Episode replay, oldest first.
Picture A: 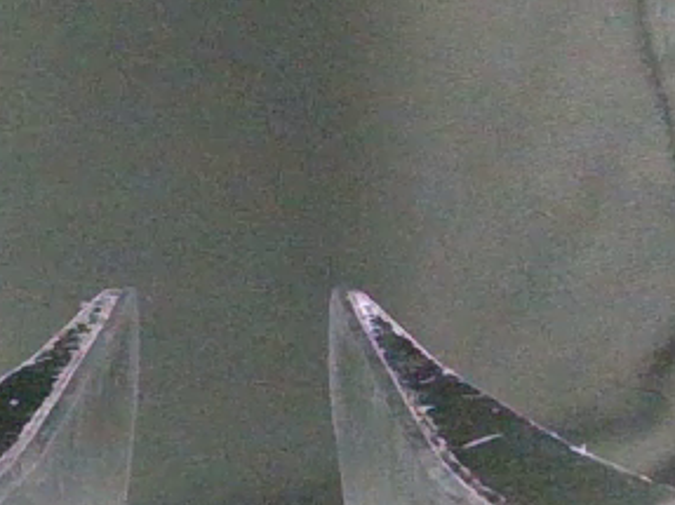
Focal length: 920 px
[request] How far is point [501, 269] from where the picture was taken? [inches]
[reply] approximately 9in
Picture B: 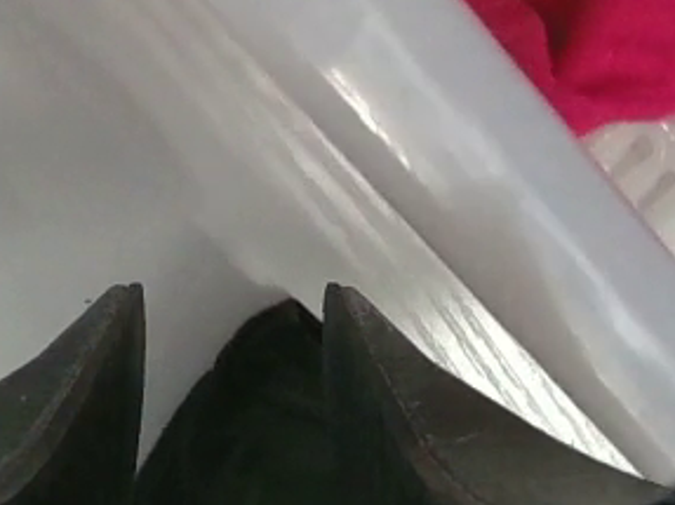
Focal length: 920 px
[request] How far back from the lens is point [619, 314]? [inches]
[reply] approximately 3in
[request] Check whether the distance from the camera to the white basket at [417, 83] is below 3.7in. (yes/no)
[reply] yes
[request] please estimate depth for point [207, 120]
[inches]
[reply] approximately 6in
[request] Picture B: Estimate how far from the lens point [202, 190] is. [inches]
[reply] approximately 6in
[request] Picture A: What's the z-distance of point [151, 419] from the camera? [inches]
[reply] approximately 10in
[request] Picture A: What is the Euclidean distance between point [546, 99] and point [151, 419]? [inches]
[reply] approximately 5in
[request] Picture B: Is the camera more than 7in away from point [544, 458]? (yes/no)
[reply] no
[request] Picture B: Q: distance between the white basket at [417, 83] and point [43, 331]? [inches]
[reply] approximately 4in
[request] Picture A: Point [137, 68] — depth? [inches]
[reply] approximately 9in
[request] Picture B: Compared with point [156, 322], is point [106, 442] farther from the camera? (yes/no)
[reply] no
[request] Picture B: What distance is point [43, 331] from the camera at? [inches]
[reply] approximately 6in
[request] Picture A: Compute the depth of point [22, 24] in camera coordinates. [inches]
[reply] approximately 9in
